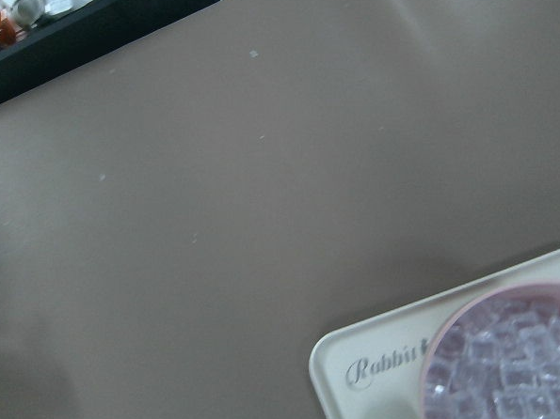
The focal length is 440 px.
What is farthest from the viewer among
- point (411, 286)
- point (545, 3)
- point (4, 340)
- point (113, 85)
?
point (113, 85)

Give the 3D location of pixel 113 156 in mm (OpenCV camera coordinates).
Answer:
(-197, -63, 517)

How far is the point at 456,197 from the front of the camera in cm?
42.9

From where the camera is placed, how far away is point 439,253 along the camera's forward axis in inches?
16.65

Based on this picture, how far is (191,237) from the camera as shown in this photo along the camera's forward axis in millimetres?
470

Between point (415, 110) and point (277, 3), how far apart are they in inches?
8.36

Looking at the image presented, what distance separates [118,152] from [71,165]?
61 mm

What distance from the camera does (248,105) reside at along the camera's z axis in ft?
1.63

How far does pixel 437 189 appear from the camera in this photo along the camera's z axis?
43.4 cm

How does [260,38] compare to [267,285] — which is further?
[260,38]

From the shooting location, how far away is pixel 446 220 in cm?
42.7

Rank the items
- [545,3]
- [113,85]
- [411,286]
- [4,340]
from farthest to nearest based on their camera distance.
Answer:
[113,85] > [4,340] > [545,3] > [411,286]

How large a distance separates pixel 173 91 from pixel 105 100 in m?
0.09

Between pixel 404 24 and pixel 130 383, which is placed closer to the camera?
pixel 130 383

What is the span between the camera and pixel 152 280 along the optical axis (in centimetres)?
46.7

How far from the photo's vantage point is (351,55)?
485 millimetres

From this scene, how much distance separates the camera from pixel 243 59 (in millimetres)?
513

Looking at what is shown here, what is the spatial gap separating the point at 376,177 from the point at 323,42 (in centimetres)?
17.1

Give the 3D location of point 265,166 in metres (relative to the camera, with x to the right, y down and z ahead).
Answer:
(-0.015, -0.047, 0.475)

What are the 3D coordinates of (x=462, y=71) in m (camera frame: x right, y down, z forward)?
(0.190, -0.143, 0.454)

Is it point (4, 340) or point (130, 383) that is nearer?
point (130, 383)

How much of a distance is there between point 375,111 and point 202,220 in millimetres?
218

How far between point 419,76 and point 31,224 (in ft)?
1.54
